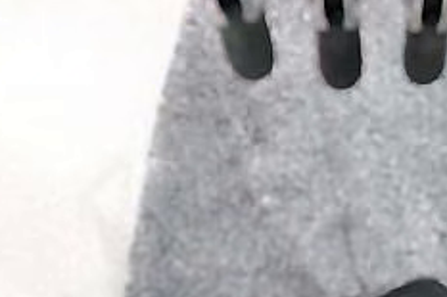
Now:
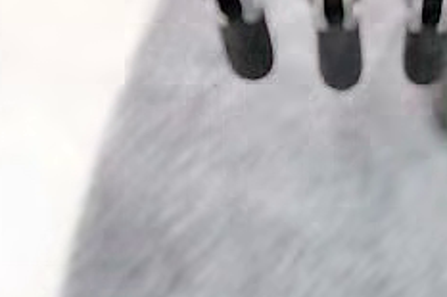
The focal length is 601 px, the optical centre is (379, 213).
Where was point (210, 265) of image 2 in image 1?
[292, 121]
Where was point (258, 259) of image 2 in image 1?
[338, 121]
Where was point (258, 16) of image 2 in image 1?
on the gripper
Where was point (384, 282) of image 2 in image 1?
out of view
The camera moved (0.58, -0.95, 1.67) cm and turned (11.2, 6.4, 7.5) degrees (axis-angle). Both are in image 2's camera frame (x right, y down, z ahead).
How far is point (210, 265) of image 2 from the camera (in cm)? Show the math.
In image 1: (292, 121)
Lens distortion: small
Without the rotation = (292, 121) rotated by (-11.2, -6.4, -7.5) degrees = (219, 255)
Disparity in y = 255 − 265 = -10 px
Pixels from centre = 255 − 213 = 42 px
Depth = (focal length × move down − pixels from centre × move ahead) ÷ disparity = (601 × (-0.95) − 42 × 1.67) ÷ (-10) = (-570.95 − 70.14) ÷ (-10) = -641.09 ÷ (-10) = 64.1 cm
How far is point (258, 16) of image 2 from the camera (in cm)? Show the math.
In image 1: it moves with the camera, so can't triangulate
Estimated depth ≈ 15.2 cm
